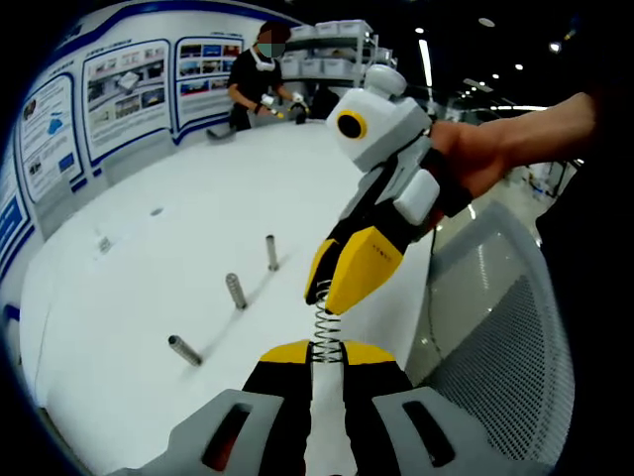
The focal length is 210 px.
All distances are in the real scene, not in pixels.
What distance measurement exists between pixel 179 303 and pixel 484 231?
1.517 ft

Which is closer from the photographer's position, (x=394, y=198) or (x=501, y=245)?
(x=394, y=198)

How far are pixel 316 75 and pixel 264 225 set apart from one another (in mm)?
2352

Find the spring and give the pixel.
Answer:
(324, 321)

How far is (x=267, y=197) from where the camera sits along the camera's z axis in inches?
18.51

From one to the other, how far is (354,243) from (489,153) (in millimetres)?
158

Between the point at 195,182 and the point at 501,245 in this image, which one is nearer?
the point at 501,245

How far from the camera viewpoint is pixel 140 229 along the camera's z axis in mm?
354

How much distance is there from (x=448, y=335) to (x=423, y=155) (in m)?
0.240

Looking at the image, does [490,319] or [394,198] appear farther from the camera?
[490,319]

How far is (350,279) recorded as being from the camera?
10.8 cm

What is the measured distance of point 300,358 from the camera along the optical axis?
83 mm

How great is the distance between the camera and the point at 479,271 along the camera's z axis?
0.238 meters

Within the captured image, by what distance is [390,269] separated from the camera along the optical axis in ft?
0.372

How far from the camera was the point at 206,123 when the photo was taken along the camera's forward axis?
1878 millimetres

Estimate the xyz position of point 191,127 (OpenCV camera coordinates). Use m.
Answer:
(-1.423, -1.272, 1.735)

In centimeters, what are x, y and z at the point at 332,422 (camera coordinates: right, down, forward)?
(1.1, 17.7, 15.1)

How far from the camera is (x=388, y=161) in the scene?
160mm
